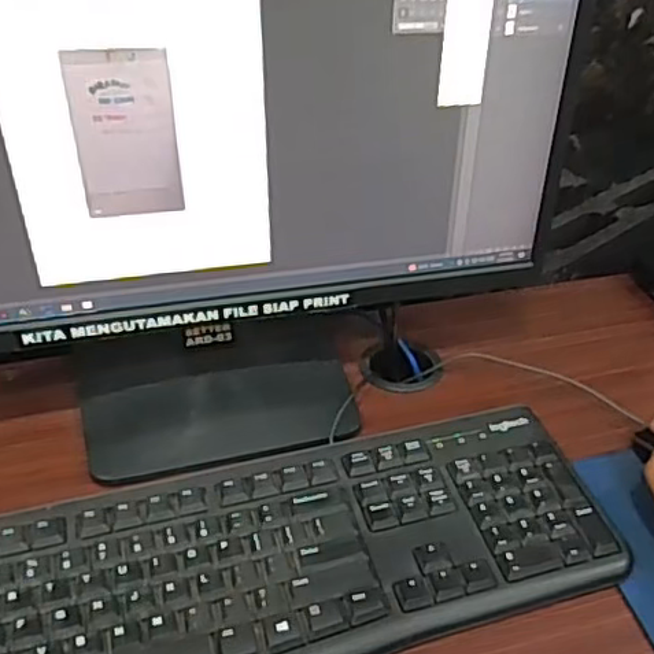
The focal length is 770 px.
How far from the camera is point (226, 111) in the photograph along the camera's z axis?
1.518 feet

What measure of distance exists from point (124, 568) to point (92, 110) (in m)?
0.254

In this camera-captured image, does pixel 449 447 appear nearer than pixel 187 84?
No

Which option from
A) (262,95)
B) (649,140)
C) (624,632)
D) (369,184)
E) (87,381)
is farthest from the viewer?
(649,140)

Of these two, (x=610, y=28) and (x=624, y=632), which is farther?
(x=610, y=28)

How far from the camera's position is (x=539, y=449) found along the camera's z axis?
505 mm

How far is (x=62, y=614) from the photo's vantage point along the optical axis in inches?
16.25

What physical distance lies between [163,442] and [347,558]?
0.169m

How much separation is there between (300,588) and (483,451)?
0.157 meters

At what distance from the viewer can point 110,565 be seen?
0.438 m

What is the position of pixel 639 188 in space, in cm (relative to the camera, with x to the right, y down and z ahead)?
(29.7, -13.0, 71.5)

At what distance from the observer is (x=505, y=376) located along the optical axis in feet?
1.985

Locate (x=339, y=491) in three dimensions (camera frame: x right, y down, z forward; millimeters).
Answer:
(9, 104, 477)

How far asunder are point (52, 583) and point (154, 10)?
313 mm

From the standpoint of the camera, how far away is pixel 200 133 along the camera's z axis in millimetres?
466

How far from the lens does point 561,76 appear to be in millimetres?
497

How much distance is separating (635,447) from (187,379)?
32.8 cm

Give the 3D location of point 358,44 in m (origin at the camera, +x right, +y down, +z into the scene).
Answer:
(0.020, -0.162, 0.458)

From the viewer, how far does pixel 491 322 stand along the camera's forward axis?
2.227 ft

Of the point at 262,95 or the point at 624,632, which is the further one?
the point at 262,95

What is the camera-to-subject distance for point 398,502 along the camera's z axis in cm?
47.1

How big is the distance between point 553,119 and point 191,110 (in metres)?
0.235

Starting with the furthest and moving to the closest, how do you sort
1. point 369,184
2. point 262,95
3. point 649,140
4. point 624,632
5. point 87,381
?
point 649,140
point 87,381
point 369,184
point 262,95
point 624,632
